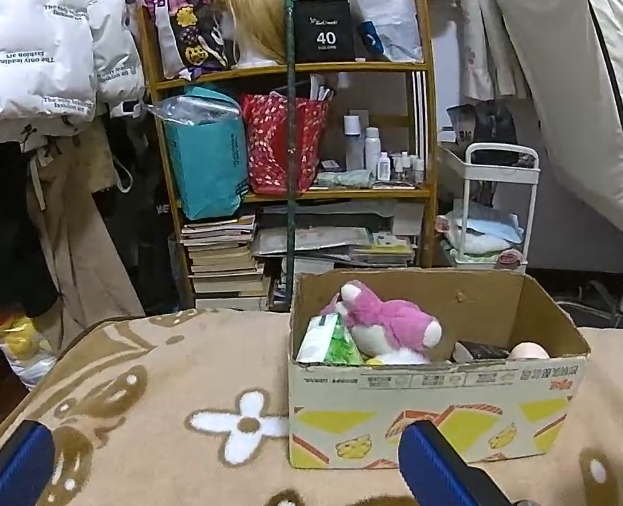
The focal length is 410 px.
Q: Could you estimate how far point <221, 172> is from the camera?
A: 97.6 centimetres
Q: How much farther into the scene does point <344, 83> lie than point <44, 321>?
A: 29.9 centimetres
Q: Point <487, 390> or point <397, 243>: which one is nearer the camera?
A: Point <487, 390>
Q: Is point <91, 247> less than 200 centimetres away from where the picture was taken? (Y/N)
A: Y
